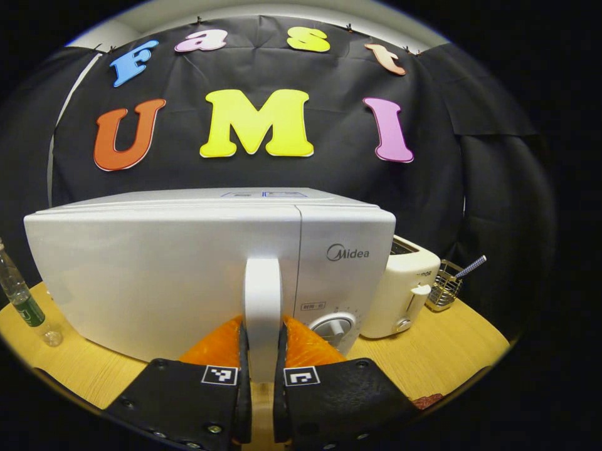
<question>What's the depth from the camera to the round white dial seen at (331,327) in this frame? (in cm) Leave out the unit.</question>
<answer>14</answer>
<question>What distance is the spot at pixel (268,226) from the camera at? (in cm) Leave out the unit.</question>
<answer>12</answer>
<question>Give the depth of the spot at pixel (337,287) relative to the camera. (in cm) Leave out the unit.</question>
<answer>13</answer>
